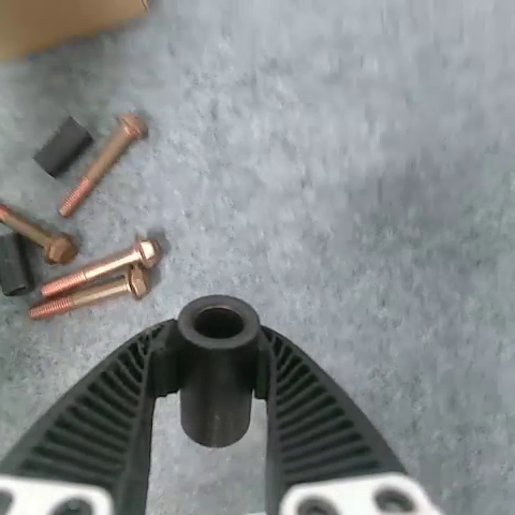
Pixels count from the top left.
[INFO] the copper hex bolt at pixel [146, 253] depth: 27.4 cm
